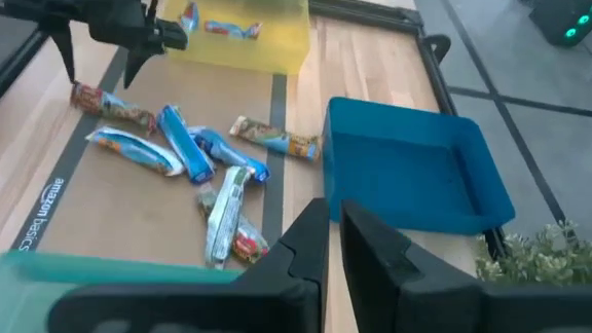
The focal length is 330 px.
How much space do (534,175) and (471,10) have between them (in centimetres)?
179.1

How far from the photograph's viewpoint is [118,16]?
34.5cm

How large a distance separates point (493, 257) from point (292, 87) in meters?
0.409

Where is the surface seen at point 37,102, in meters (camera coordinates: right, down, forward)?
(-0.370, -0.092, 0.468)

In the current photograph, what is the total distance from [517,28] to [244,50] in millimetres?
3301

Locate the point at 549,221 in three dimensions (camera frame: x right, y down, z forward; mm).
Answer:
(1314, 285, 1716)

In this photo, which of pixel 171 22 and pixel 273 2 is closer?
pixel 171 22

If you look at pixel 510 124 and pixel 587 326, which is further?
pixel 510 124

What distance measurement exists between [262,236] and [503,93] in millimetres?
2470

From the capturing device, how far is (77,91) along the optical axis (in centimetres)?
46.0

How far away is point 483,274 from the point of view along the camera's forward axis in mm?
343

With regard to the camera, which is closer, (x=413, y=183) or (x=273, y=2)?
(x=413, y=183)

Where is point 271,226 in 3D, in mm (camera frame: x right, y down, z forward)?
(-32, 79, 438)

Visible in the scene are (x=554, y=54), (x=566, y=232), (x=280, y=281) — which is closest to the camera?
(x=280, y=281)

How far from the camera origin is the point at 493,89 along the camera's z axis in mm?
2293

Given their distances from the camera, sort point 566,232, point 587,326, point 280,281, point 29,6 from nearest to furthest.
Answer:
point 587,326 < point 280,281 < point 566,232 < point 29,6

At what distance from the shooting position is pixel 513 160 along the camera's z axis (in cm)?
191.7

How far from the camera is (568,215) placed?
5.803 feet

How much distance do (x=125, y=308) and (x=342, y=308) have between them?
402 millimetres

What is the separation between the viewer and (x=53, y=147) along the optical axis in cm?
43.4

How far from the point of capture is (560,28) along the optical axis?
2.853 m

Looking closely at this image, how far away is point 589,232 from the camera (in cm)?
172.9

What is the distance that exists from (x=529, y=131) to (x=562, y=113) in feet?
1.451
